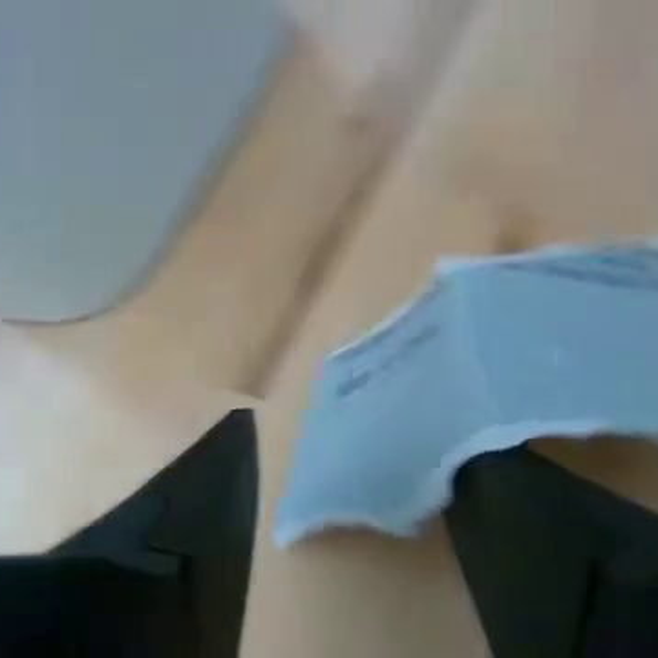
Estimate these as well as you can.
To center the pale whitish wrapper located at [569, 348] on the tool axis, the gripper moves 1.3 inches right and 0.8 inches up.
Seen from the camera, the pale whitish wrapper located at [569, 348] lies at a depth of 3.8 inches.
